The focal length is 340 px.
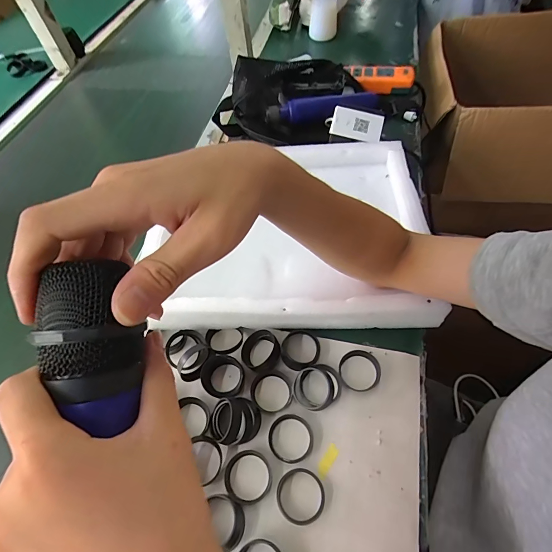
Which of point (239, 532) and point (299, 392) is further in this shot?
point (299, 392)

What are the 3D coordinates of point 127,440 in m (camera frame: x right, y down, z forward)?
(-0.062, 0.069, 0.142)

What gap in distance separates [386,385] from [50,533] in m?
0.317

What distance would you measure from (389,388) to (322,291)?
0.413 feet

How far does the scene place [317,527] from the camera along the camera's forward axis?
29.9cm

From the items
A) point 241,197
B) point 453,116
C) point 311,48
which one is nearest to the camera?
point 241,197

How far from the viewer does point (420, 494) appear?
1.018 ft

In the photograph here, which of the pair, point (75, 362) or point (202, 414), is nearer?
point (75, 362)

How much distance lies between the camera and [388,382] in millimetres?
364

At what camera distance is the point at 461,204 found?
0.736 metres

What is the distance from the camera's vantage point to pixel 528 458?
0.305 metres

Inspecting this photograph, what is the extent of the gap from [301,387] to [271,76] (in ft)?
1.715

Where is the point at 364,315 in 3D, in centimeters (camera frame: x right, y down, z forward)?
(9.7, 4.3, 36.8)

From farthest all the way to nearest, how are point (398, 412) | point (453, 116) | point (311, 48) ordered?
point (311, 48) > point (453, 116) > point (398, 412)

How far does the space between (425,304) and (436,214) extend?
0.494 metres

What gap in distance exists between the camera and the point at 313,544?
0.292 metres

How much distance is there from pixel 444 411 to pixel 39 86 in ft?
3.613

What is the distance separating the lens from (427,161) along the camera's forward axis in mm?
724

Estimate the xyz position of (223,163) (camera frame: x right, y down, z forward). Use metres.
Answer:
(-0.028, -0.060, 0.179)

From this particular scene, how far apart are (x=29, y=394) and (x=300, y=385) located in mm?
265

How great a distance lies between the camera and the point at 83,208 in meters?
0.149

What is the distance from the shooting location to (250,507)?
1.017ft

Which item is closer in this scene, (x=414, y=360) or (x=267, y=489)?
(x=267, y=489)
